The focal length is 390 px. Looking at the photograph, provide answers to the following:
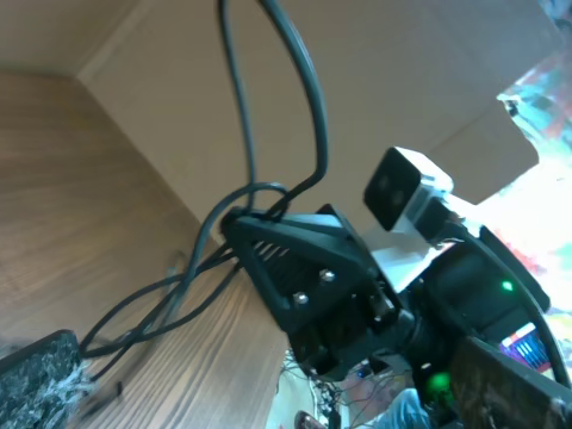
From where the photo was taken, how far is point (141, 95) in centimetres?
87.7

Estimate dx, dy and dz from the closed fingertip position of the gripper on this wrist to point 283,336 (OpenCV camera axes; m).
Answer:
(-0.003, 0.250, 0.802)

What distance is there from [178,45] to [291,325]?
0.785 m

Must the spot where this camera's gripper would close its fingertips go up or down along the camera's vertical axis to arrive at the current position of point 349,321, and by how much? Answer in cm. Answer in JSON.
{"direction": "down", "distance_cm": 2.8}

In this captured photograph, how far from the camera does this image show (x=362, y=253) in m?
0.224

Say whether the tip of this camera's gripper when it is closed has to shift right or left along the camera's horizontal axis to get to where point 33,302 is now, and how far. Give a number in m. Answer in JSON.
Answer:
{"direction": "left", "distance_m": 0.307}

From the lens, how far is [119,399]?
0.474 metres

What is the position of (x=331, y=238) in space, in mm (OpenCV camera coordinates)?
(26, 14, 224)

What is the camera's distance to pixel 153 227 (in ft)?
2.484

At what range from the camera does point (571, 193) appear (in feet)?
7.114

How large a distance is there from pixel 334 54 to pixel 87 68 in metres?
0.565

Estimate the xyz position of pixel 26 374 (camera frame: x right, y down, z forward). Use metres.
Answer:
(-0.050, 0.031, 0.072)

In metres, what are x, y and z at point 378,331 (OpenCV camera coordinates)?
(0.052, 0.066, 0.220)

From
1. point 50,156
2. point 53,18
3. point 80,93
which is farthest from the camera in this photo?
point 80,93

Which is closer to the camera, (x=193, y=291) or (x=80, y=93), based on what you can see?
(x=193, y=291)

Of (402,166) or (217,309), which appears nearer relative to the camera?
(402,166)

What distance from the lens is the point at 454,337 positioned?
10.18 inches

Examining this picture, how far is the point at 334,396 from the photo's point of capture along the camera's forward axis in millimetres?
2525

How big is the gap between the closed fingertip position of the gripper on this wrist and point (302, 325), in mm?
138

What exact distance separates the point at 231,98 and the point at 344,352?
0.722 meters

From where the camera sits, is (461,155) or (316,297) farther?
(461,155)

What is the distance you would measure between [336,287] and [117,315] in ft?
1.452

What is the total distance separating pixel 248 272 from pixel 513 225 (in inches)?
96.36

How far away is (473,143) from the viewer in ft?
2.558

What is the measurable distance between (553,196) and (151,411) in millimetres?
2403

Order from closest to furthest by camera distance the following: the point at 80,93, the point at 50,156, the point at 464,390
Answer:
1. the point at 464,390
2. the point at 50,156
3. the point at 80,93

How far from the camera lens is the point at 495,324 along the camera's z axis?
0.258 metres
